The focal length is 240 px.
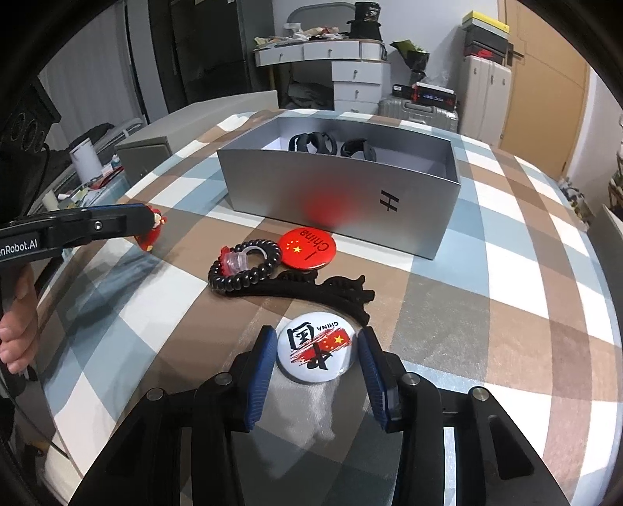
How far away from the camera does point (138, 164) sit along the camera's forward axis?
0.454m

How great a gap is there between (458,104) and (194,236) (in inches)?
69.17

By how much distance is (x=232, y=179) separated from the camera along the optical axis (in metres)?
0.183

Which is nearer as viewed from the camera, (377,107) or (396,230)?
(396,230)

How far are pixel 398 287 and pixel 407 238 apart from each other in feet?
0.116

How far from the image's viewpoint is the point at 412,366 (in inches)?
4.53

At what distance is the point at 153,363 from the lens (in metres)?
0.119

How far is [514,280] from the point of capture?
0.144 m

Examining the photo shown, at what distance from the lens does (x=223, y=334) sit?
5.25 inches

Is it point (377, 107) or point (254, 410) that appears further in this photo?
point (377, 107)

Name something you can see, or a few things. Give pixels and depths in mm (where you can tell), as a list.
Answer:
- black coil hair tie [245,280]
- white round badge [316,348]: 118 mm

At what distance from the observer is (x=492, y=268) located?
0.154 metres

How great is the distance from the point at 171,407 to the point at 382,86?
1734 mm

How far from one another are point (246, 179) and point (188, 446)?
0.622 feet

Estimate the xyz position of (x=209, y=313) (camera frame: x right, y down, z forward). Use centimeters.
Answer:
(-7.1, 2.8, 14.3)

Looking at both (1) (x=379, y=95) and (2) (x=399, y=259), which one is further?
(1) (x=379, y=95)

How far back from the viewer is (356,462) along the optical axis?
0.085m

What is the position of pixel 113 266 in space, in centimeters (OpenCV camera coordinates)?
(-20.9, -0.4, 17.8)
